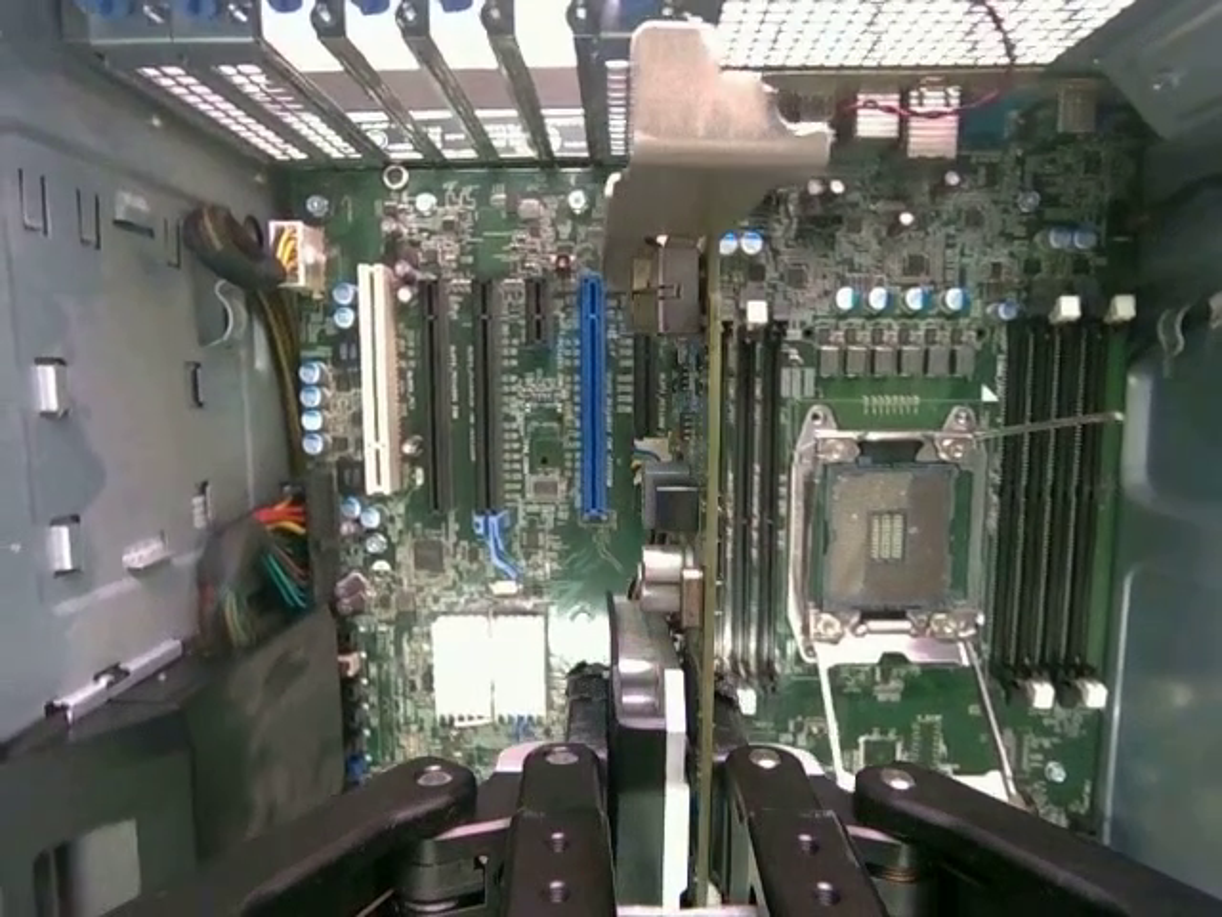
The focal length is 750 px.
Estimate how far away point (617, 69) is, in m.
0.196
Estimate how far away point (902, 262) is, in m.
0.286
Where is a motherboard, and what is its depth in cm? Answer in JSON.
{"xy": [923, 314], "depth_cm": 28.7}
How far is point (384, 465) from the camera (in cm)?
28.4
